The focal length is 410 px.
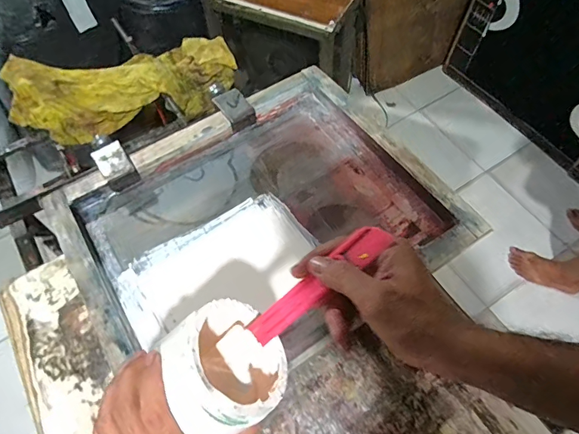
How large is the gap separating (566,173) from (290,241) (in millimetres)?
1467

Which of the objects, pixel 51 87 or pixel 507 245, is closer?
pixel 51 87

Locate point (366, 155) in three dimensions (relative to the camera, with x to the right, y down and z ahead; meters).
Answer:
(0.140, -0.113, 0.751)

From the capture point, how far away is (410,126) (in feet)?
5.83

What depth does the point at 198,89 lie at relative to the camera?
861mm

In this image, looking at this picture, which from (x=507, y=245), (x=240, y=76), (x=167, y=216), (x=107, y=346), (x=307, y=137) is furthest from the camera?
(x=240, y=76)

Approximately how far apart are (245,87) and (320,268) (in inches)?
64.12

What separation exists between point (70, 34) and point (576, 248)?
1861mm

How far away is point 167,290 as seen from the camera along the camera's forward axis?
2.078ft

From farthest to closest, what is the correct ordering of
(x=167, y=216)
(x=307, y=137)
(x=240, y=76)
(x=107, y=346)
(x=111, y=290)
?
(x=240, y=76) > (x=307, y=137) > (x=167, y=216) > (x=111, y=290) > (x=107, y=346)

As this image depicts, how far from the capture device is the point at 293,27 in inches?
49.80

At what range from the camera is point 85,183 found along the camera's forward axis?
712mm

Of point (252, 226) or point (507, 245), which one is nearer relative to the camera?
point (252, 226)

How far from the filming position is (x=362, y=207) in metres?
0.70

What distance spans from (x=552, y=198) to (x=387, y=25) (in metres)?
0.94

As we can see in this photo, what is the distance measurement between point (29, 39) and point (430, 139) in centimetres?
147.4

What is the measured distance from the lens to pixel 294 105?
0.82 metres

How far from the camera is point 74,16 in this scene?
4.154ft

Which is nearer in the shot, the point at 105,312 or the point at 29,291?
the point at 105,312

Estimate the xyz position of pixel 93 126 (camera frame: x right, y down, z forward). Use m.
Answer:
(-0.395, -0.183, 0.827)

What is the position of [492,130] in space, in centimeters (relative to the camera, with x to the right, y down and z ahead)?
(87.0, -37.2, 175.9)

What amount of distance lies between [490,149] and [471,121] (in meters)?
0.16

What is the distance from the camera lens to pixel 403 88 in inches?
71.85
